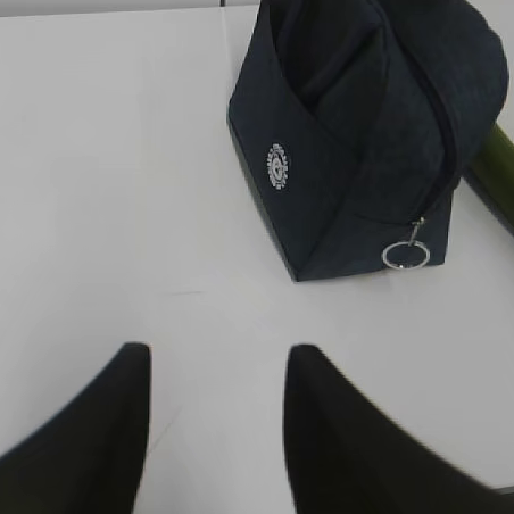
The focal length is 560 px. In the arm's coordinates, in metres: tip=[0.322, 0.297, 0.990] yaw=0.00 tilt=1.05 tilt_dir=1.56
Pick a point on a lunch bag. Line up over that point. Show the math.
Lunch bag: pixel (367, 117)
Going straight down, the gripper lands: below the picture
Gap right in the picture ≈ 0.083 m
Gap up in the picture ≈ 0.183 m
Picture right, in the arm's axes = (cos(yaw), sin(yaw)) = (cos(0.00), sin(0.00)) = (1.000, 0.000)
Picture up, in the arm's axes = (-sin(yaw), cos(yaw)) = (0.000, 1.000)
Move = gap right * picture right + gap up * picture up = 0.083 * (1.000, 0.000) + 0.183 * (0.000, 1.000) = (0.083, 0.183) m
New position = tip + move = (0.322, 0.297) + (0.083, 0.183) = (0.405, 0.480) m
Distance to move = sqrt(0.083^2 + 0.183^2) = 0.201 m
Already lined up (within 0.02 m)? 0.201 >= 0.02, so no
